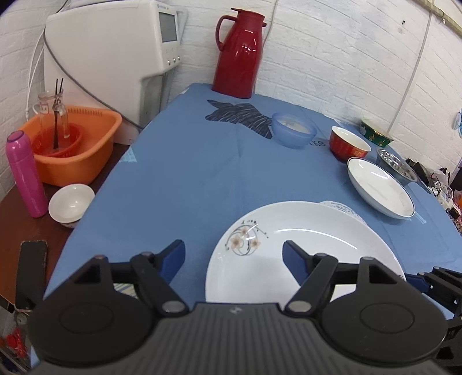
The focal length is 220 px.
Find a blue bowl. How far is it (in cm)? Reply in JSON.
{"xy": [294, 132], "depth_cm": 39.9}
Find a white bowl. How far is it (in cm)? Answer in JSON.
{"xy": [71, 201], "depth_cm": 37.1}
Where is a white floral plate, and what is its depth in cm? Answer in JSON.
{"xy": [247, 270], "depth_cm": 16.2}
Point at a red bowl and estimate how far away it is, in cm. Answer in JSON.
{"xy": [345, 145], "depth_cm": 41.8}
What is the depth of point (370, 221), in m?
0.310
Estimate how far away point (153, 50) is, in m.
0.439
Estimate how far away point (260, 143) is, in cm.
41.3
